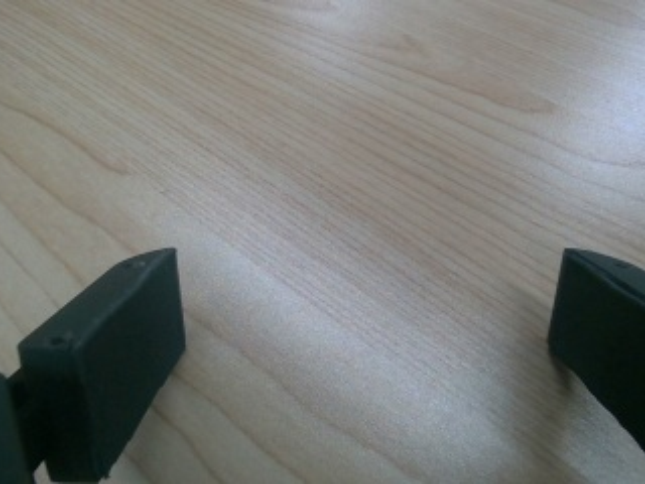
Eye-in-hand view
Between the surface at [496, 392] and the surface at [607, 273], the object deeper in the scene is the surface at [496, 392].
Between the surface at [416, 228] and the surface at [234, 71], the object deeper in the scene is the surface at [234, 71].
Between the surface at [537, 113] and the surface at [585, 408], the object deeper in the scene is the surface at [537, 113].
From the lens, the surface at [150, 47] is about 15cm away.
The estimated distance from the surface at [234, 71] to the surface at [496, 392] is 12cm.
